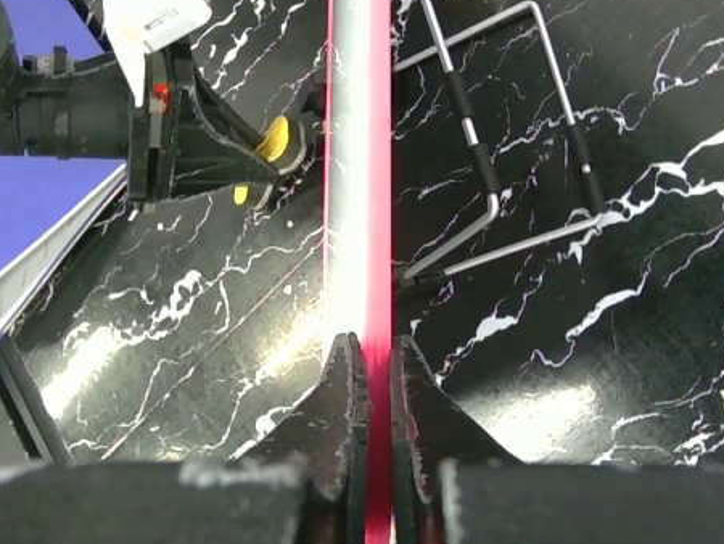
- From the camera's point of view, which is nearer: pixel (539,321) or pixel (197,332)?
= pixel (539,321)
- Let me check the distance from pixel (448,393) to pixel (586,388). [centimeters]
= 8.5
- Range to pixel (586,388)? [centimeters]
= 37.1
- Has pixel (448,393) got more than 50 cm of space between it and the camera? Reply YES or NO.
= NO
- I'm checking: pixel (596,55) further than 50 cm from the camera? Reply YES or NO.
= NO
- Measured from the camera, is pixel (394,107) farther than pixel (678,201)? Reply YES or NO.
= YES
